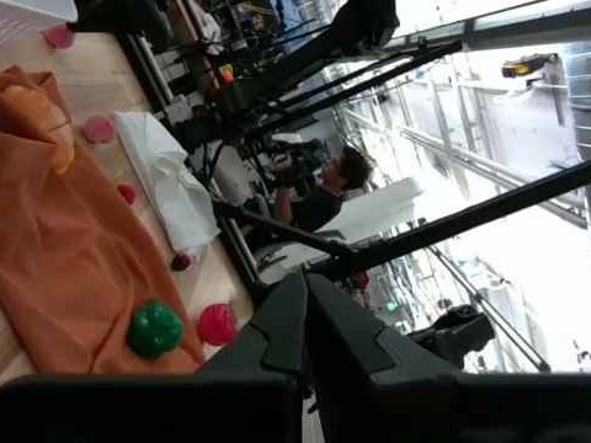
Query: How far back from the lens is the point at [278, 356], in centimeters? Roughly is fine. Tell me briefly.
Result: The point at [278, 356] sits 6 cm from the camera.
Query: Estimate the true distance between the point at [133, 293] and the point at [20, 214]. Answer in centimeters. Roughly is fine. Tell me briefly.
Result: distance from the point at [133, 293] to the point at [20, 214] is roughly 13 cm
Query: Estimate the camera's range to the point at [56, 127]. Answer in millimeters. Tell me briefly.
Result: Measured from the camera, the point at [56, 127] is 314 mm away.
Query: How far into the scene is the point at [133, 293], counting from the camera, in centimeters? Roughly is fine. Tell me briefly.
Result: The depth of the point at [133, 293] is 37 cm.
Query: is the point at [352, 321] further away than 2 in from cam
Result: yes
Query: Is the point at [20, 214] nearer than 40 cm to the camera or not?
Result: yes
